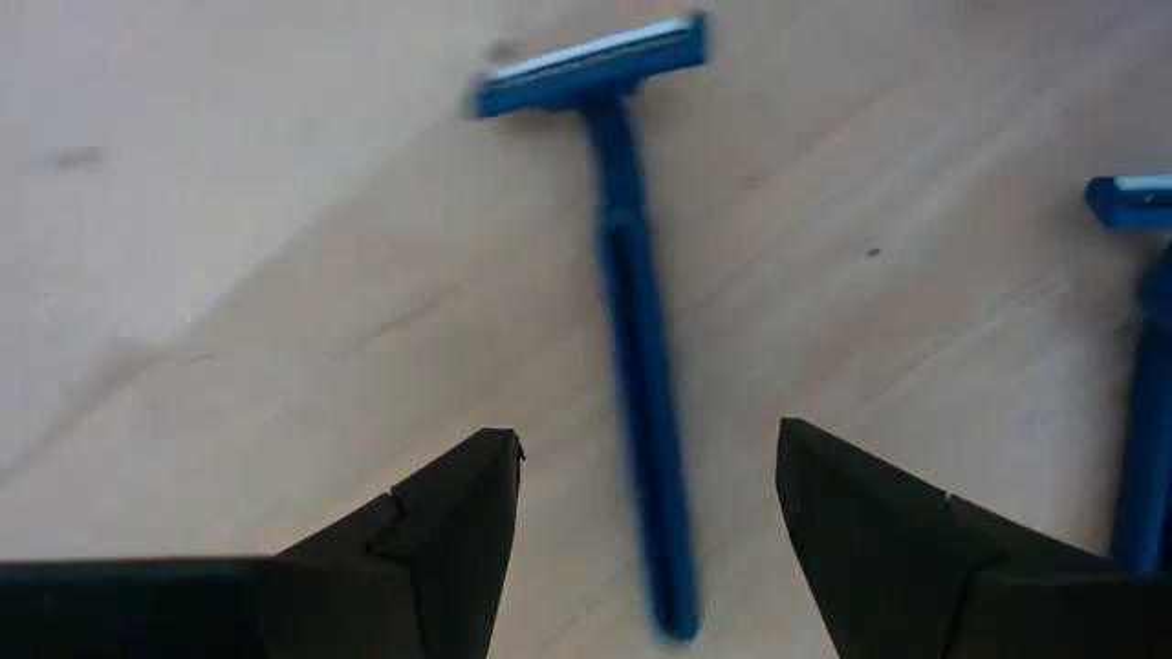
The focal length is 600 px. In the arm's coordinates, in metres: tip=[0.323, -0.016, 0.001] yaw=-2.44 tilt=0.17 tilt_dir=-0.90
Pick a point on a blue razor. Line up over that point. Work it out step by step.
Blue razor: at (630, 330)
Where the gripper would land: (642, 425)
Error right in the image ≈ -0.002 m
Error up in the image ≈ 0.019 m
Image right, in the arm's axes = (cos(yaw), sin(yaw)) = (cos(-2.44), sin(-2.44)) = (-0.764, -0.645)
Image up, in the arm's axes = (-sin(yaw), cos(yaw)) = (0.645, -0.764)
Move = error right × image right + error up × image up = -0.002 × (-0.764, -0.645) + 0.019 × (0.645, -0.764) = (0.014, -0.013) m
New position = tip + move = (0.323, -0.016) + (0.014, -0.013) = (0.337, -0.029) m
Length of the move = √(0.014² + (-0.013)²) = 0.019 m
Lined up before the move (within 0.02 m)? 0.019 < 0.02, so yes
